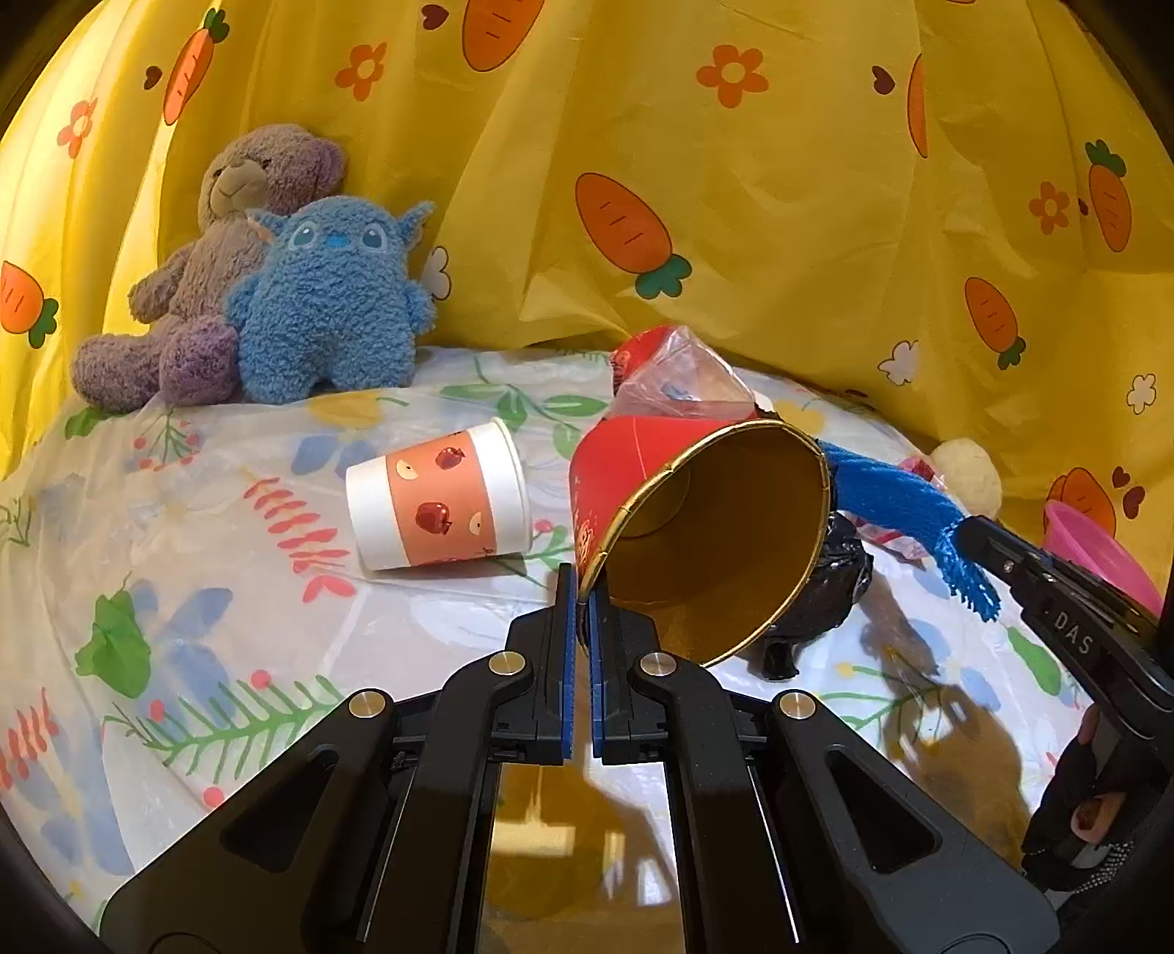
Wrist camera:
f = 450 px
Input: Using a heat-style depth colormap where near is light and far is dark, would the blue plush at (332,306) or the apple-print cup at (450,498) be the darker patch? Answer the apple-print cup or the blue plush.
Output: the blue plush
Input: Suppose both were swapped for identical balls at the same spots. Which ball would appear tinier, the apple-print cup or the blue plush?
Output: the blue plush
Input: To look directly at the blue plush, should a person sharing the camera's viewpoint turn left or right?
Output: left
Input: Would it be wrong to say the blue plush is in the right half of the picture?
Output: yes
